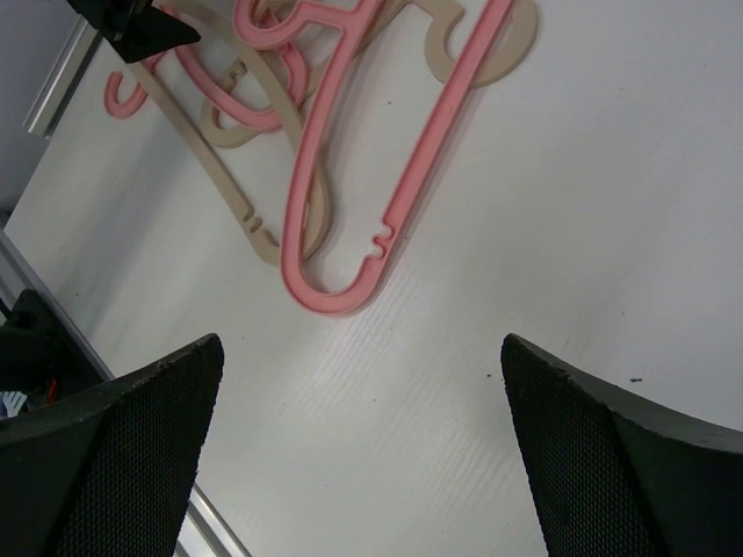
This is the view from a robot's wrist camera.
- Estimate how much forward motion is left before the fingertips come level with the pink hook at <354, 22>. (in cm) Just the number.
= 29.5
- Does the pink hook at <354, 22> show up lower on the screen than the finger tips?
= no
